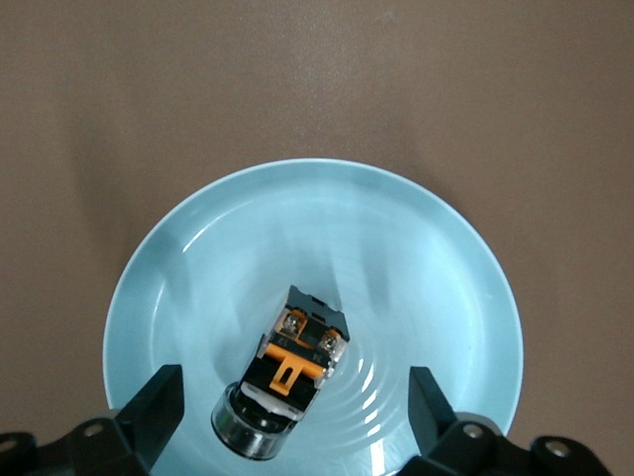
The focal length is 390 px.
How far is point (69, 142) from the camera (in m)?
0.175
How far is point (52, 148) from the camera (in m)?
0.175
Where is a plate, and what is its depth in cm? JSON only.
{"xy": [349, 232], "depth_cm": 17.9}
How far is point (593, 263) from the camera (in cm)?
18.7
